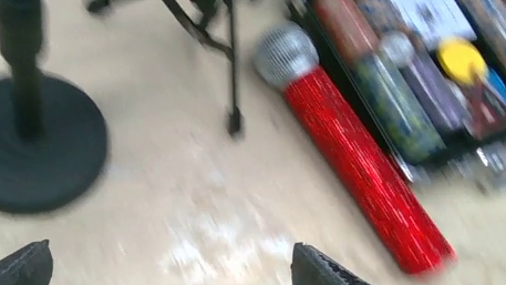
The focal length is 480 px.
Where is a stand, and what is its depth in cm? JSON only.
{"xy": [28, 131], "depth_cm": 31.2}
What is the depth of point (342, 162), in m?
0.376
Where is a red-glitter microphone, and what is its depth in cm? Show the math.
Pixel: (288, 68)
Endpoints: (269, 33), (430, 271)
Size in the image = √((430 - 269)² + (271 - 33)²) = 287 px
Actual size ≈ 22.2 cm
Depth = focal length · actual size / size in the image = 480 · 22.2 / 287 = 37.1 cm
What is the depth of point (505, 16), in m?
0.485
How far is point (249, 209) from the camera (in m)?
0.365
